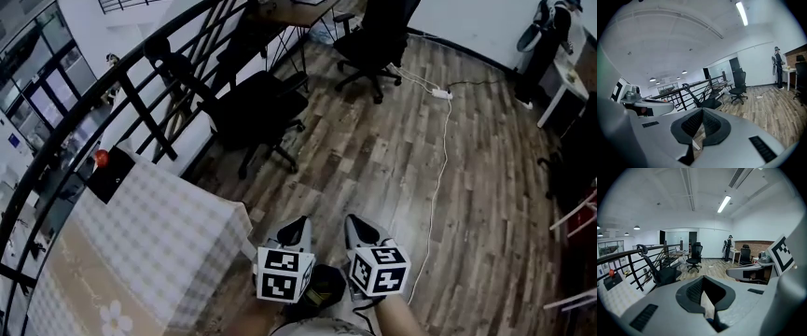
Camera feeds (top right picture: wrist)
Q: Depth comparison between the surface at [748, 80] and the surface at [659, 65]: which is farther? Reply in plain English.
A: I think the surface at [659, 65].
Q: camera to the surface at [713, 103] distance pls
Reply in plain English.
A: 0.95 meters, roughly.
Q: Say which is nearer to the lens: the surface at [728, 52] or the surface at [702, 78]. Reply in plain English.
A: I'd say the surface at [728, 52].
Q: Need the closer of the surface at [720, 53] and the surface at [712, 55] to the camera. Reply in plain English.
A: The surface at [720, 53], it seems.
